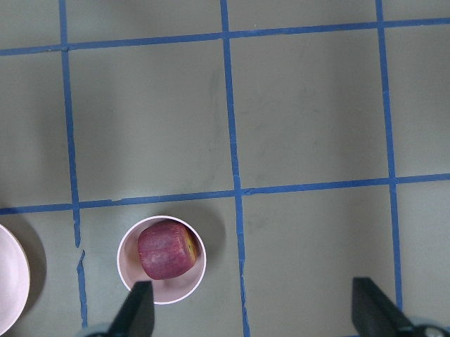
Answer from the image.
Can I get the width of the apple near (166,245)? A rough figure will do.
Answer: 3 inches, roughly.
